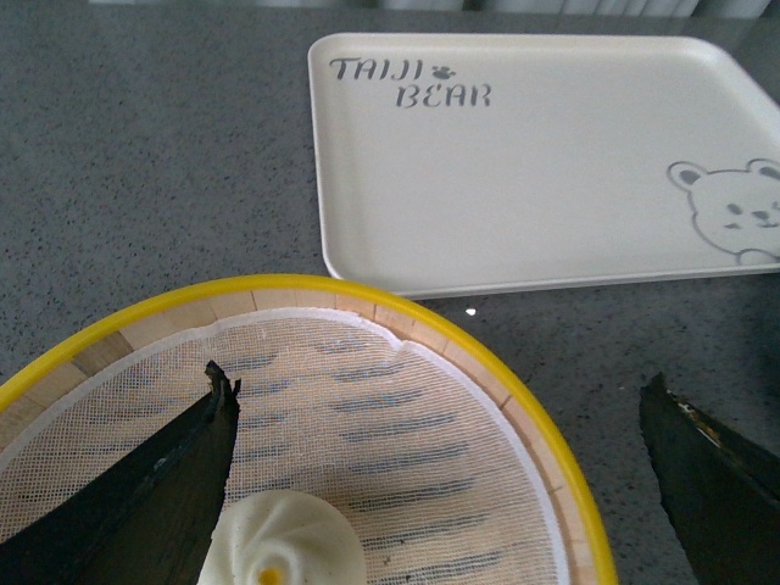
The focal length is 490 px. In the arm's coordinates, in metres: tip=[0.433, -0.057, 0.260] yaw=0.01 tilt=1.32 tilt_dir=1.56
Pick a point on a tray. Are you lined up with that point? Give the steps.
Tray: at (491, 163)
Spot straight below the gripper: (387, 566)
Offset right in the image ≈ 0.074 m
Offset up in the image ≈ 0.265 m
Image right, in the arm's axes = (cos(yaw), sin(yaw)) = (cos(0.01), sin(0.01)) = (1.000, 0.010)
Image up, in the arm's axes = (-sin(yaw), cos(yaw)) = (-0.010, 1.000)
Move = offset right * image right + offset up * image up = 0.074 * (1.000, 0.010) + 0.265 * (-0.010, 1.000) = (0.071, 0.266) m
Target = tip + move = (0.433, -0.057) + (0.071, 0.266) = (0.504, 0.209) m
Distance to move = sqrt(0.071^2 + 0.266^2) = 0.275 m
Lined up (within 0.02 m)? 0.275 >= 0.02, so no
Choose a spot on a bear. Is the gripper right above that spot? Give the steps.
Bear: at (735, 201)
Spot straight below the gripper: (387, 566)
Offset right in the image ≈ 0.259 m
Offset up in the image ≈ 0.252 m
Image right, in the arm's axes = (cos(yaw), sin(yaw)) = (cos(0.01), sin(0.01)) = (1.000, 0.010)
Image up, in the arm's axes = (-sin(yaw), cos(yaw)) = (-0.010, 1.000)
Move = offset right * image right + offset up * image up = 0.259 * (1.000, 0.010) + 0.252 * (-0.010, 1.000) = (0.256, 0.255) m
Target = tip + move = (0.433, -0.057) + (0.256, 0.255) = (0.689, 0.198) m
Distance to move = sqrt(0.256^2 + 0.255^2) = 0.361 m
Lined up (within 0.02 m)? 0.361 >= 0.02, so no
